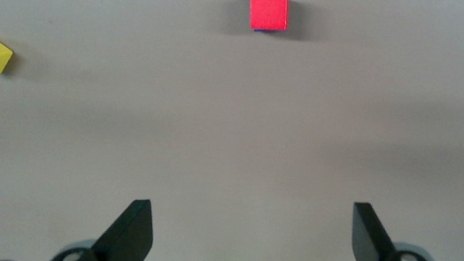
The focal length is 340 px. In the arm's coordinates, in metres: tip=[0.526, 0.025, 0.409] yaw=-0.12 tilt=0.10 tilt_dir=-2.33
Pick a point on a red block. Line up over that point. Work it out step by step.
Red block: at (269, 5)
Going straight down, the gripper lands at: (283, 74)
Gap right in the image ≈ -0.014 m
Gap up in the image ≈ 0.107 m
Image right, in the arm's axes = (cos(yaw), sin(yaw)) = (cos(-0.12), sin(-0.12)) = (0.993, -0.120)
Image up, in the arm's axes = (-sin(yaw), cos(yaw)) = (0.120, 0.993)
Move = gap right × image right + gap up × image up = -0.014 × (0.993, -0.120) + 0.107 × (0.120, 0.993) = (-0.001, 0.108) m
New position = tip + move = (0.526, 0.025) + (-0.001, 0.108) = (0.525, 0.133) m
Distance to move = √((-0.001)² + 0.108²) = 0.108 m
Lined up before moving (within 0.02 m)? 0.108 ≥ 0.02, so no
